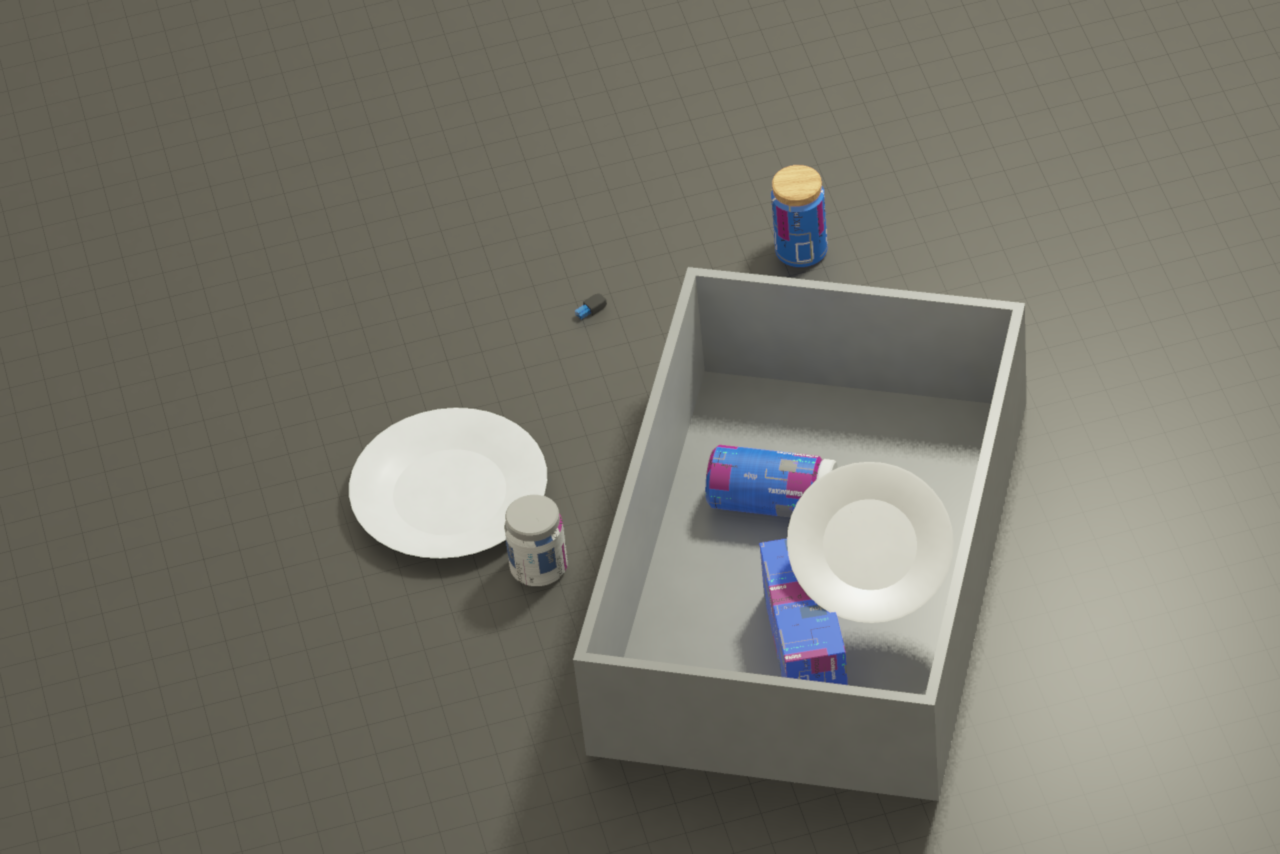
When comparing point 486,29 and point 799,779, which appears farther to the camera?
point 486,29

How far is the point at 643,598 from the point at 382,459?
0.382m

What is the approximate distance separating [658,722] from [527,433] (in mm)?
516

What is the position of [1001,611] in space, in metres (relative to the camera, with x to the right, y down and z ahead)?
(0.412, 0.210, 5.266)

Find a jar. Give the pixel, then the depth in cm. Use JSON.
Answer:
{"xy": [799, 216], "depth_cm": 558.0}

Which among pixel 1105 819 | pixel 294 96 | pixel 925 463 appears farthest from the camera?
pixel 294 96

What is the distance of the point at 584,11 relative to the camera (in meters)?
5.989

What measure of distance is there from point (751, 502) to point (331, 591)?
0.498 m

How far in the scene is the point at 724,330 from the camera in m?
5.482

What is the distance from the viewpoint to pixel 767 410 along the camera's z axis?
5495mm

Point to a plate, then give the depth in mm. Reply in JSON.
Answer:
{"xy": [870, 542], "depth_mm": 5194}

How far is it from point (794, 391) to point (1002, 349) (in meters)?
0.268

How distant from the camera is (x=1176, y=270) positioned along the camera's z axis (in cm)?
560.2

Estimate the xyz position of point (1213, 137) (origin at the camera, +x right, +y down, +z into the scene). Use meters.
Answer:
(0.714, -0.360, 5.749)

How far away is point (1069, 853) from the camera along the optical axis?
5.032 m

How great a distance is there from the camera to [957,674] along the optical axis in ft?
16.830

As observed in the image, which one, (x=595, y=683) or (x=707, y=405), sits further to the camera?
(x=707, y=405)

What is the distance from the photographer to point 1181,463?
5.395 metres

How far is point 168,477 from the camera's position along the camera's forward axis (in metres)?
5.500
